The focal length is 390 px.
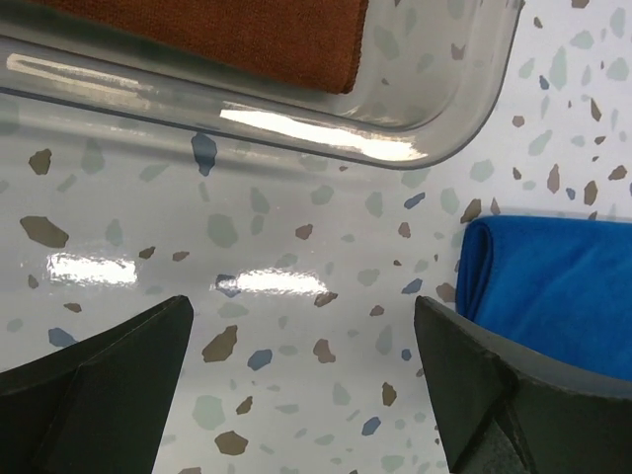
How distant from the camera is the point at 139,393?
4.12 inches

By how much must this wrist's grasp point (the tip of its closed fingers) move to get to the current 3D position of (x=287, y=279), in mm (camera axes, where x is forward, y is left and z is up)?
(80, 12, 1)

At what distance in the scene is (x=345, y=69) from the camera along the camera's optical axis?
0.18m

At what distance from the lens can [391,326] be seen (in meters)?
0.26

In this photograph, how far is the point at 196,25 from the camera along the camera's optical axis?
15.4 cm

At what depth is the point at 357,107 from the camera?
22.1 centimetres

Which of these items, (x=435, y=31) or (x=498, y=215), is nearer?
(x=435, y=31)

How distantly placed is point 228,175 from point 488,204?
17.5 cm

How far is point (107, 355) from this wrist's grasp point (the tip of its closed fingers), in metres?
0.07

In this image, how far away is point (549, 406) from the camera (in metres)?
0.06

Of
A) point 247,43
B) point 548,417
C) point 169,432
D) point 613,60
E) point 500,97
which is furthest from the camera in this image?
point 613,60

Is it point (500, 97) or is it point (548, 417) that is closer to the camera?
point (548, 417)

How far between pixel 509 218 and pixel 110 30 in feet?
0.82

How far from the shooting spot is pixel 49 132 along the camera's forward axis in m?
0.18

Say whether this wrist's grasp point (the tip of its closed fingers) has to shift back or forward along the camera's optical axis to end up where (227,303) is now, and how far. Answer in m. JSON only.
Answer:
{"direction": "forward", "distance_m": 0.071}

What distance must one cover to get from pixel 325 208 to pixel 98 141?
0.12 metres

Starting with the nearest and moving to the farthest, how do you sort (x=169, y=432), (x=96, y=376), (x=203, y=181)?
(x=96, y=376) → (x=203, y=181) → (x=169, y=432)

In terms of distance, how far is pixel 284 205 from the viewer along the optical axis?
0.22m

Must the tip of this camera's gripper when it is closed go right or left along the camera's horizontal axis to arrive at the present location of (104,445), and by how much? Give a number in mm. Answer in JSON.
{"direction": "left", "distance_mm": 42}

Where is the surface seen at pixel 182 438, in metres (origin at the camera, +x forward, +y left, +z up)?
(0.226, 0.083, -0.118)

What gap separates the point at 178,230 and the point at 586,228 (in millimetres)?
286

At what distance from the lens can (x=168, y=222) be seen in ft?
0.66

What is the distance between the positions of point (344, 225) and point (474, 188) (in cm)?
9.6

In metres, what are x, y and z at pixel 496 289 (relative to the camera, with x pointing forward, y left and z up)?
(0.256, -0.116, -0.033)

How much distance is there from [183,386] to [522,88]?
286 mm

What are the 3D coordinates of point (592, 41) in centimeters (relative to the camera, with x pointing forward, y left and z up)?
(26.5, -18.8, 13.8)

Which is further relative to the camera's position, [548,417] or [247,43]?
[247,43]
